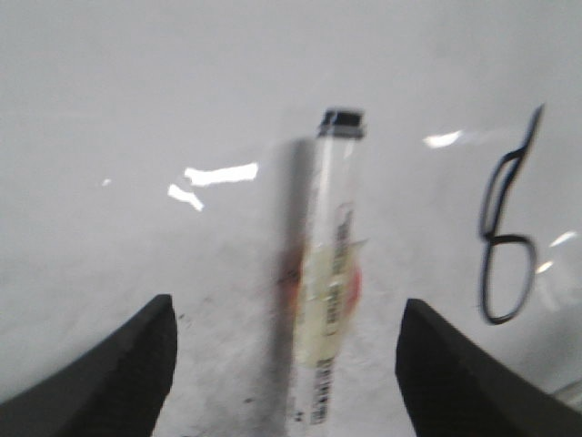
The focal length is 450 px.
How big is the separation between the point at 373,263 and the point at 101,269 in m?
0.104

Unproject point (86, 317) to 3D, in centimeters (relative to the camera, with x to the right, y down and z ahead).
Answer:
(-6.4, 3.6, 14.1)

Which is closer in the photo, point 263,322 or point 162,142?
point 162,142

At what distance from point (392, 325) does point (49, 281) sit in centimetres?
13.5

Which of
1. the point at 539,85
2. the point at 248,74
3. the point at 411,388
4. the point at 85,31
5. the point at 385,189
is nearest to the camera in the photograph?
the point at 411,388

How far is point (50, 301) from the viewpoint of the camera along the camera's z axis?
13.6 centimetres

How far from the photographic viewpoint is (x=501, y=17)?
0.628ft

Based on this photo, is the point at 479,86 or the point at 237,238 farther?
the point at 479,86

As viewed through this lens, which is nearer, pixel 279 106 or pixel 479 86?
pixel 279 106

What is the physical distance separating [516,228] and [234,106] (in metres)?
0.154

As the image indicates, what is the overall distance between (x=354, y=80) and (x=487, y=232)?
4.03 inches

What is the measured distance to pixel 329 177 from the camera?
0.145 m

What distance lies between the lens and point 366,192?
7.06 inches

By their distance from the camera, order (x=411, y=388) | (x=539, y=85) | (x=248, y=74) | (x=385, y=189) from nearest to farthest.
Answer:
1. (x=411, y=388)
2. (x=248, y=74)
3. (x=385, y=189)
4. (x=539, y=85)

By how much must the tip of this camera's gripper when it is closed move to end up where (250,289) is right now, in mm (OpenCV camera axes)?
(-15, -1, 48)

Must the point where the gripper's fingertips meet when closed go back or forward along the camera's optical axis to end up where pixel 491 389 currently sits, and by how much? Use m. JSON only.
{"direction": "back", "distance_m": 0.041}

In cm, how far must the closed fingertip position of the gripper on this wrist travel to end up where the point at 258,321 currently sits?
5.4

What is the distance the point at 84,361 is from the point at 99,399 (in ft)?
0.044

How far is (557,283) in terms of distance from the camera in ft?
0.799

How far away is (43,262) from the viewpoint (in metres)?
0.133

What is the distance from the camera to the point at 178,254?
5.92 inches

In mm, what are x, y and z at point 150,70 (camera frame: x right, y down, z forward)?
(-43, -39, 136)

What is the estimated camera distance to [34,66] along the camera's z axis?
0.404ft

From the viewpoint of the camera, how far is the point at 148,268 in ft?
0.482

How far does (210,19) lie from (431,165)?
0.351 feet

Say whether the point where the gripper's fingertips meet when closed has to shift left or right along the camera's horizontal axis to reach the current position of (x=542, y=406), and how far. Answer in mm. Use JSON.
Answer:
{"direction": "right", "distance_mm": 39}

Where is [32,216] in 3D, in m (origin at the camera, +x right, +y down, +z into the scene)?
(-0.074, 0.005, 0.130)
